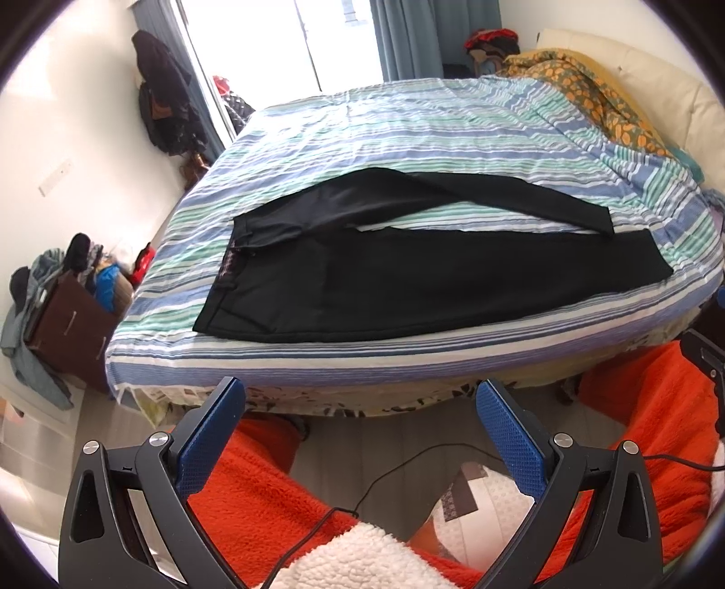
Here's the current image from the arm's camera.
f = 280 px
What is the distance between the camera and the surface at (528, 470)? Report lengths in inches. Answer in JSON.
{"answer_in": 2.7}
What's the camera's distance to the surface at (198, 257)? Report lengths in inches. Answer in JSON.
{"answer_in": 19.0}
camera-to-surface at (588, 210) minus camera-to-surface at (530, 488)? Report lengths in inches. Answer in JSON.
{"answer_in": 12.3}
